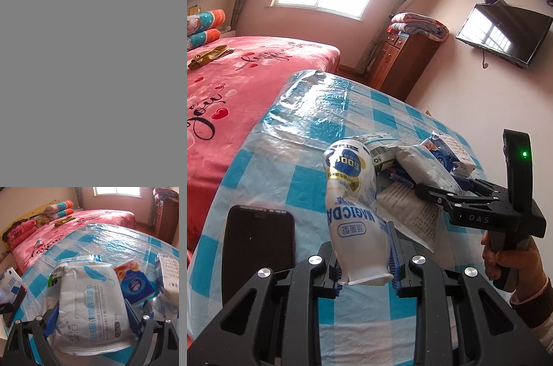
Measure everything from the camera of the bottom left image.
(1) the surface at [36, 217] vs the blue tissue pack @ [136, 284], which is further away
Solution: the surface at [36, 217]
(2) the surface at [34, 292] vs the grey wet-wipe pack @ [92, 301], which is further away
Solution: the surface at [34, 292]
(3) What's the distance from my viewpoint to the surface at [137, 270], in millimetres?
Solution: 134 millimetres
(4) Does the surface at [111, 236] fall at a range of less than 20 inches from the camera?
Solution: yes
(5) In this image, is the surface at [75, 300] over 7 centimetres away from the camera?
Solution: yes
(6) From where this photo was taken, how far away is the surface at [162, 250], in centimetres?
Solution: 19.8 centimetres
